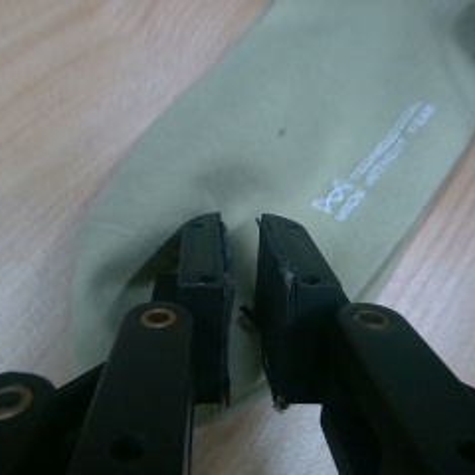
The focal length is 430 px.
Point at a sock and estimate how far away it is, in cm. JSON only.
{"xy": [295, 119], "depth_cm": 11.6}
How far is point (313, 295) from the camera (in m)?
0.075
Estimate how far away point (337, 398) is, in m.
0.072
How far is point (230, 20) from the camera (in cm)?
14.5
